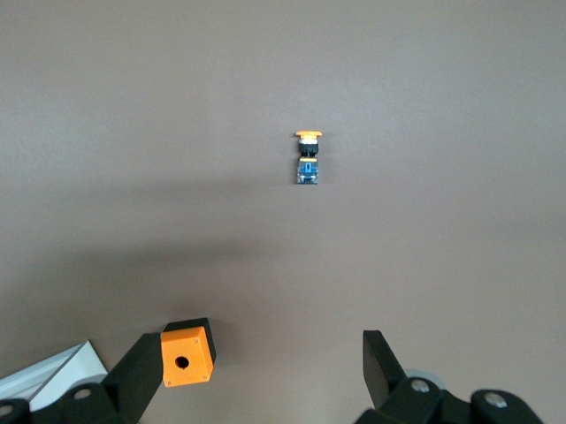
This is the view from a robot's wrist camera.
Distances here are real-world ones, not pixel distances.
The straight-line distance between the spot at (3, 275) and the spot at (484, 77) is 32.8 in.
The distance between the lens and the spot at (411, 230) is 21.9 in.
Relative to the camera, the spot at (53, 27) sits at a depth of 19.5 in.
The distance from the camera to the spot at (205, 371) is 21.0 in.
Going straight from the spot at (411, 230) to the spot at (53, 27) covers 24.6 in.
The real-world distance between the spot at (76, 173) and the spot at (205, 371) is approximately 14.7 in.
